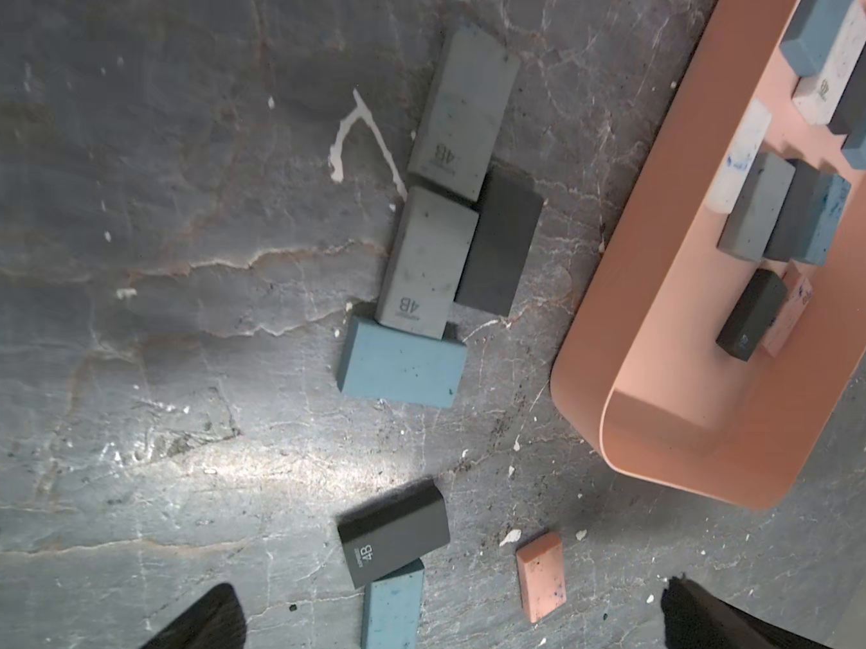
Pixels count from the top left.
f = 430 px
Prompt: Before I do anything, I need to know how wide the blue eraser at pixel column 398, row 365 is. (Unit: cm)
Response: roughly 2.4 cm

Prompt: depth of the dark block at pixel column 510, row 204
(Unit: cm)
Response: 15.6 cm.

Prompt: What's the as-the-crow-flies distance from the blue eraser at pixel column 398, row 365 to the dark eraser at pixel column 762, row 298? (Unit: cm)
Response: Estimated: 20.6 cm.

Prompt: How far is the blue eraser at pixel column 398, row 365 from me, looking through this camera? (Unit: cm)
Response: Roughly 15.4 cm from the viewpoint.

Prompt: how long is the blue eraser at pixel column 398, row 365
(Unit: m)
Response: 0.045 m.

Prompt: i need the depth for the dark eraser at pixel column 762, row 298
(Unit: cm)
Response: I'd say 23.4 cm.

